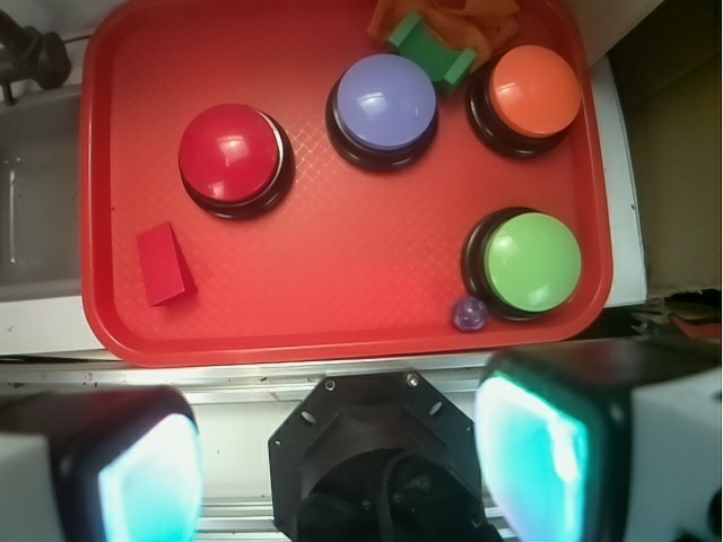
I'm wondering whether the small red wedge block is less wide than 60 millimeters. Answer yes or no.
Yes.
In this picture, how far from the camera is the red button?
254 millimeters.
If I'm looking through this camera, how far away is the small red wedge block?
273 millimeters.
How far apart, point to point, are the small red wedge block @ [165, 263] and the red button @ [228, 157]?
92 millimeters.
